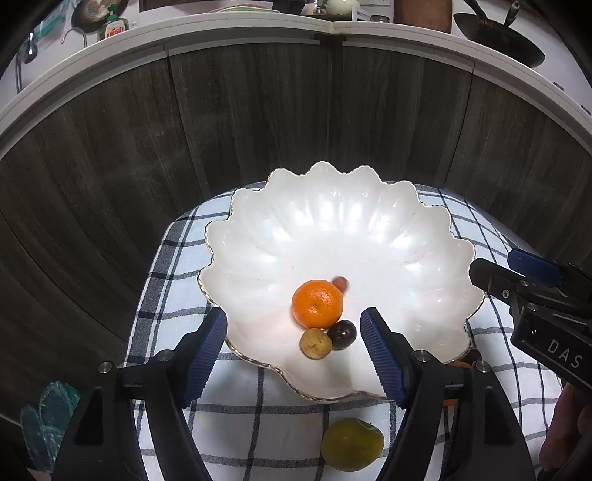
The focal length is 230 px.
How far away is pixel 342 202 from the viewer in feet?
0.98

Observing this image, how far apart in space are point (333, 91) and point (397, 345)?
68.3 centimetres

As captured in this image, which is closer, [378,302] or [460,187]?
[378,302]

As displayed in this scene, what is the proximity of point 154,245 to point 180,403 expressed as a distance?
18.43 inches

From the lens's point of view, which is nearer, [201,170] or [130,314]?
[201,170]

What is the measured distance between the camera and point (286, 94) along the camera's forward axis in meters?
0.46

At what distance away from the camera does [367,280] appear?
247 millimetres

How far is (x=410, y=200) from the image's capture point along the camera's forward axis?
0.27 metres

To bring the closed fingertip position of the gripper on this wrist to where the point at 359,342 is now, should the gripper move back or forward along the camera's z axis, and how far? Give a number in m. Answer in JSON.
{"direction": "forward", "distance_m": 0.068}

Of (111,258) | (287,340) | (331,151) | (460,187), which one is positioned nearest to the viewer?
(287,340)

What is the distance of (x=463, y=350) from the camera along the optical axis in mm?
125

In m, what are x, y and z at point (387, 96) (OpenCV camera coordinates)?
(0.238, -0.389, 0.433)

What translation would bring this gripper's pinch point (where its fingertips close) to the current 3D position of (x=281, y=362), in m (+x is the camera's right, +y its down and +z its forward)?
(-0.008, 0.049, 0.026)

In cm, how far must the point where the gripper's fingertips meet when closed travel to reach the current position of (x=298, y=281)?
11.7

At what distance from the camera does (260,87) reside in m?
0.40

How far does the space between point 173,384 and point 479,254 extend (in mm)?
390

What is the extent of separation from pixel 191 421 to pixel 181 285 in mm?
157

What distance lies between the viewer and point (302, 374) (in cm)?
15.1

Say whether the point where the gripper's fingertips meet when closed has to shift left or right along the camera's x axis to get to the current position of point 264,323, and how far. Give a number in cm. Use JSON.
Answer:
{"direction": "left", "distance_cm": 2.5}

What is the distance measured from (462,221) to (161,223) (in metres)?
0.58

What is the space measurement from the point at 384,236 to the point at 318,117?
47.5 centimetres

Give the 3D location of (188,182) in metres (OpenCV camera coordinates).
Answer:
(-0.216, -0.143, 0.423)

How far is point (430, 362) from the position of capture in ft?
0.22

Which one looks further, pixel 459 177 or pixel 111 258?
pixel 459 177

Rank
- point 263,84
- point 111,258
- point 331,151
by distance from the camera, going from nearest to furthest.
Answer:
point 111,258 → point 263,84 → point 331,151

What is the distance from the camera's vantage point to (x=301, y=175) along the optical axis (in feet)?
0.95

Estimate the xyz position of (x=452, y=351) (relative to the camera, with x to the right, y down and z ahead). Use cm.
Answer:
(12.6, 7.9, 13.3)
